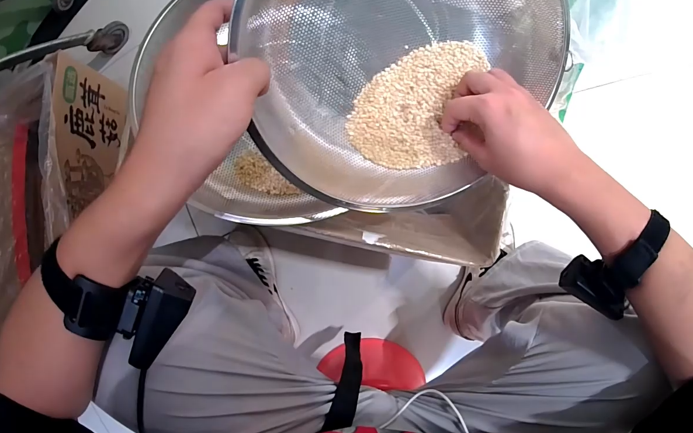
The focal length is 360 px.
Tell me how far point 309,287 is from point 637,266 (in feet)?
2.07

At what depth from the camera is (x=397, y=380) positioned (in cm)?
64.8

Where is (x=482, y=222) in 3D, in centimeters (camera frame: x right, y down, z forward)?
(17.8, 0.5, 44.7)

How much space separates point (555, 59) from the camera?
0.892 feet

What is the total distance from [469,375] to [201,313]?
31.9 cm

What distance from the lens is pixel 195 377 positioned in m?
0.27

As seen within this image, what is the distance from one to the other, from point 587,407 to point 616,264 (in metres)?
0.15

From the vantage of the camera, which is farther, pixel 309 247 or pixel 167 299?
pixel 309 247

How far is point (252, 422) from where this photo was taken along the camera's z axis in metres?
0.30

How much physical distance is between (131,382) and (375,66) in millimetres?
387

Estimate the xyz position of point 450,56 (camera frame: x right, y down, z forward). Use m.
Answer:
(0.098, -0.162, 0.320)

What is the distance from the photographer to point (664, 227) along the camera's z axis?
19.7 centimetres

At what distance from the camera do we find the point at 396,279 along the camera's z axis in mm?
744

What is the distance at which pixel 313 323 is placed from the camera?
742mm

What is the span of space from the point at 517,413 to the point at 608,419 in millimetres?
101

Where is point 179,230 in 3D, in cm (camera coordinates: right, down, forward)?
(-35.8, 2.1, 70.8)

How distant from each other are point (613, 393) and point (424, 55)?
0.37 metres

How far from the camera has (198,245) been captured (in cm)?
53.7

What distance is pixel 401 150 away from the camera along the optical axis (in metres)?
0.35
